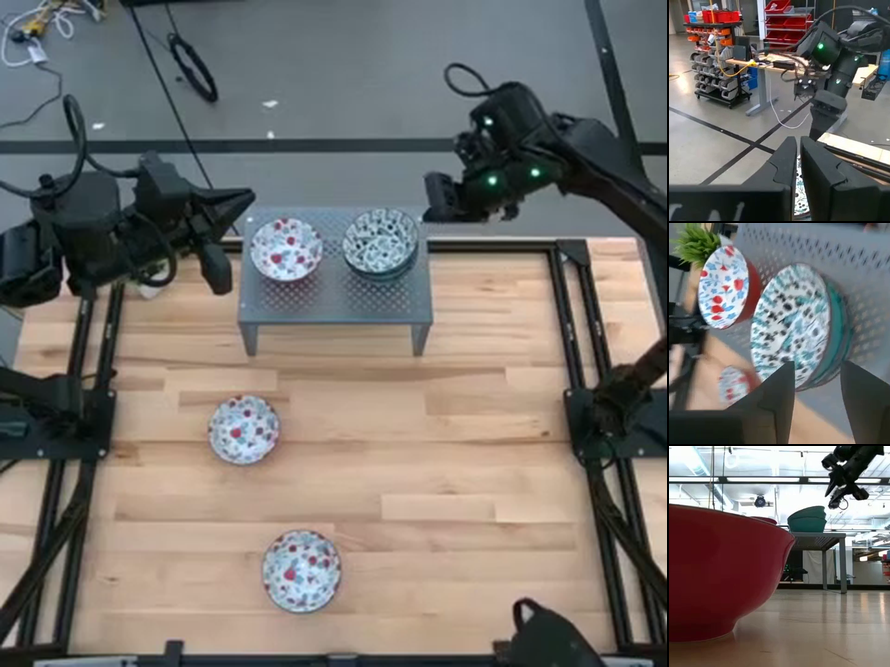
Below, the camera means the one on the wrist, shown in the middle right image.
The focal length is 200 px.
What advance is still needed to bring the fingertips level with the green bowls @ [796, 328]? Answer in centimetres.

That'd be 12.2 cm.

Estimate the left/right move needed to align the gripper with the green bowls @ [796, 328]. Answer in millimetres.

15 mm left, more or less.

